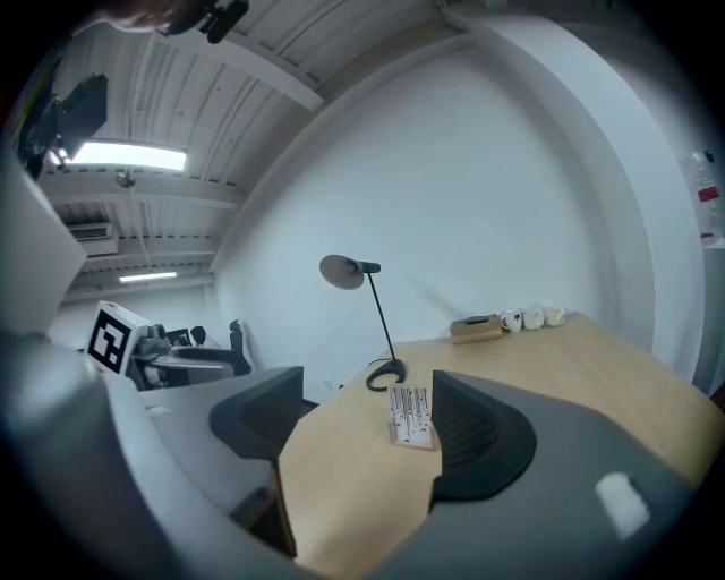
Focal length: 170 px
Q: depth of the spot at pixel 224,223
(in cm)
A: ~254.0 centimetres.
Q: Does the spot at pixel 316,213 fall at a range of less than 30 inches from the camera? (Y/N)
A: N.
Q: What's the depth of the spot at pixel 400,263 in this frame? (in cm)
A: ~95.1 centimetres.
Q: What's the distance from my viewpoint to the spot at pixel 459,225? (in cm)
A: ~75.5 centimetres.
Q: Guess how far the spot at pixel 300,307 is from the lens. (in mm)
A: ~1508 millimetres.
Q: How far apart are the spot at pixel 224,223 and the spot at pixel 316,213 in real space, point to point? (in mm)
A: ~2594 millimetres.
